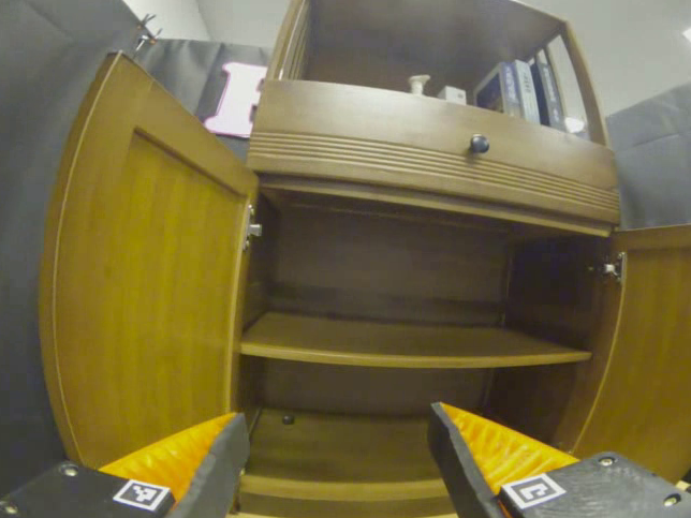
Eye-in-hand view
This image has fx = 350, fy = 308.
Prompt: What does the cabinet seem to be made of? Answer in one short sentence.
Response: It seems to be made of wood or a wood-look material.

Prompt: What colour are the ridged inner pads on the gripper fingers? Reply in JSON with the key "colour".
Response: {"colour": "orange"}

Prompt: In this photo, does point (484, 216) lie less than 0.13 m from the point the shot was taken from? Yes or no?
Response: No.

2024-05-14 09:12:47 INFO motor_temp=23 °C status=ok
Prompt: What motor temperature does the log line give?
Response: 23 °C

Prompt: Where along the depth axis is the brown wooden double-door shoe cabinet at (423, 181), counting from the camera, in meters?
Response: Around 0.235 m.

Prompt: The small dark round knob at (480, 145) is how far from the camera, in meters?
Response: Around 0.233 m.

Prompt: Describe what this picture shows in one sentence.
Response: A two-fingered gripper faces an open cabinet with empty lower shelves, a drawer above them, and books and small items on top.

